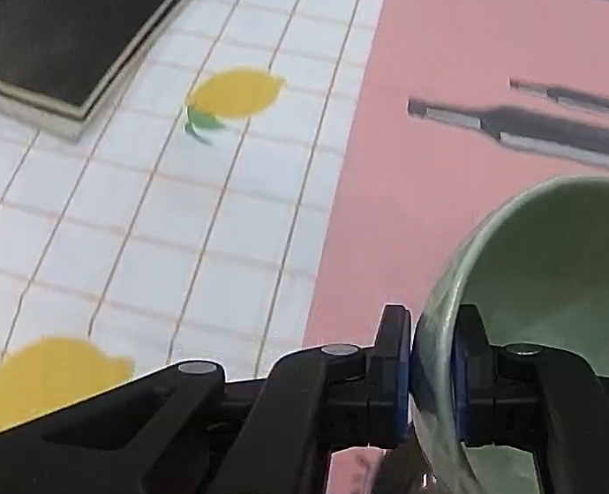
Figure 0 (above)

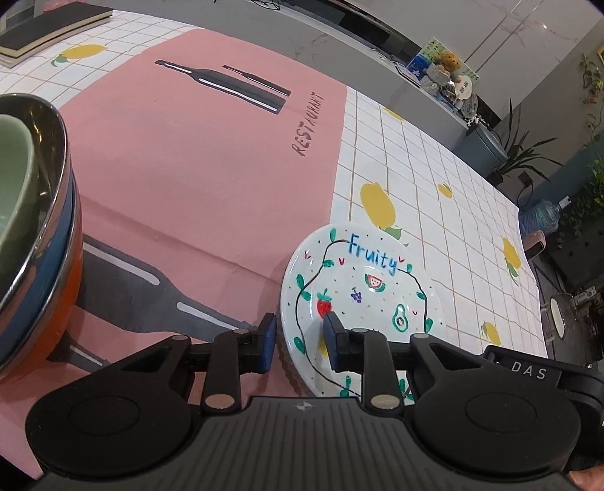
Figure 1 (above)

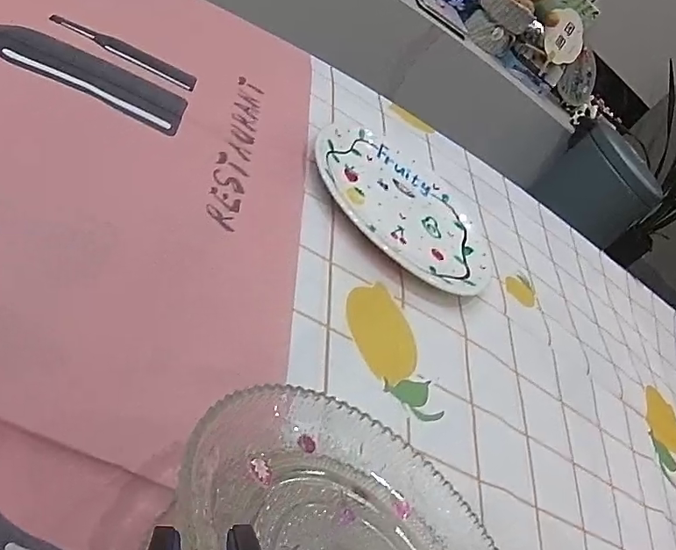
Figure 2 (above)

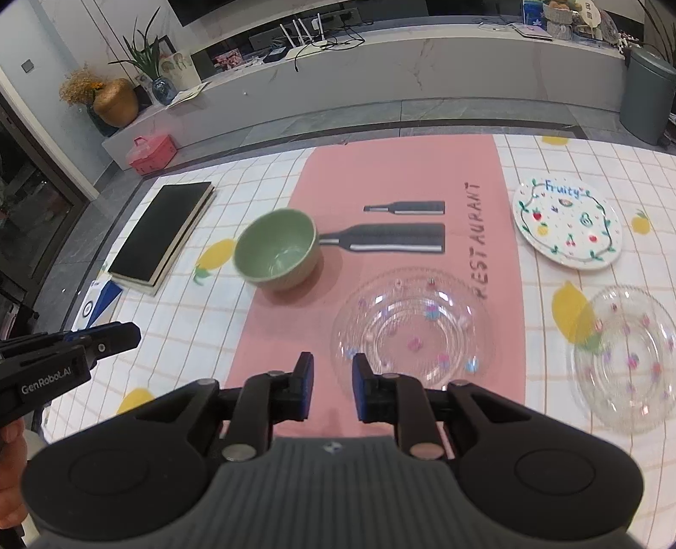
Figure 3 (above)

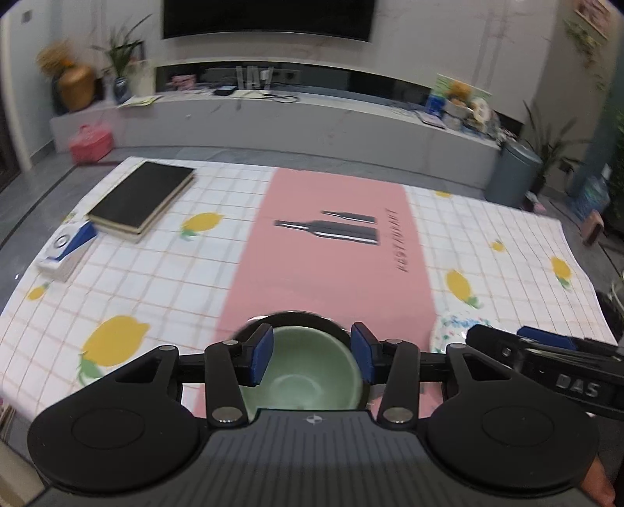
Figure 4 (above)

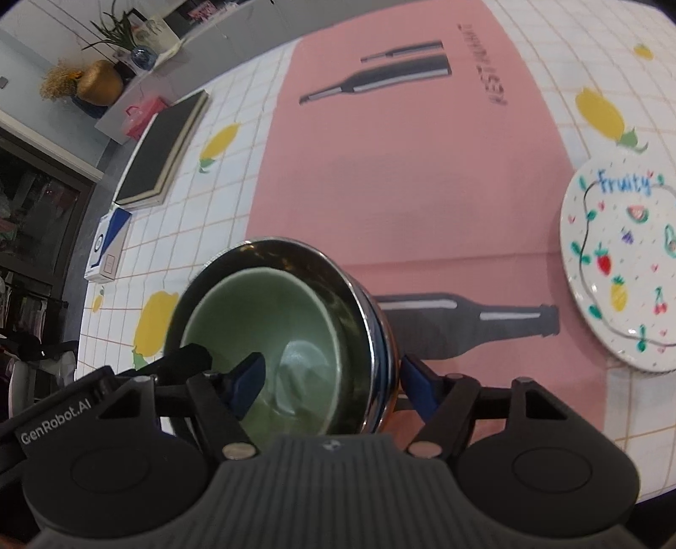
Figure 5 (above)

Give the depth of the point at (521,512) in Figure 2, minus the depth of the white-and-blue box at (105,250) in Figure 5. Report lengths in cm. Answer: -7.1
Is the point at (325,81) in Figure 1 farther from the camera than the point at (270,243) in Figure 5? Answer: yes
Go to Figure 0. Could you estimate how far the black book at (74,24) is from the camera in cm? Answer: 46.1
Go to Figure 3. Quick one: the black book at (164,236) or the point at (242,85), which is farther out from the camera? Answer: point at (242,85)
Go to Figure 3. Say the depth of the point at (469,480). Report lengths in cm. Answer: 4.5
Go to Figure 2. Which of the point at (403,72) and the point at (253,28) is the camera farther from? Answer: point at (403,72)
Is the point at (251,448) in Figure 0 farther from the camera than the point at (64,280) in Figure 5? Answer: no
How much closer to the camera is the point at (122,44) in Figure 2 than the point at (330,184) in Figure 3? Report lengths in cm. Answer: 6.2
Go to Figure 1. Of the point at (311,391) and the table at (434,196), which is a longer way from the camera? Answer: table at (434,196)
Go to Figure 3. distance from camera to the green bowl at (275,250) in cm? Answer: 37.0
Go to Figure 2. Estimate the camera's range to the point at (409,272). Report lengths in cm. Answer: 37.5
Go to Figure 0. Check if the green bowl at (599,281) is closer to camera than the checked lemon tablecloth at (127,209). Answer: yes
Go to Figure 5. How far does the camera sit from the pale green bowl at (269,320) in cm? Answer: 14.8
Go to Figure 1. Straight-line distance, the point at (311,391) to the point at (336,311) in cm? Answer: 5.6
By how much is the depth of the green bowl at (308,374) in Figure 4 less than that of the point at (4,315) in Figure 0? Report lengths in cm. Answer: 11.5
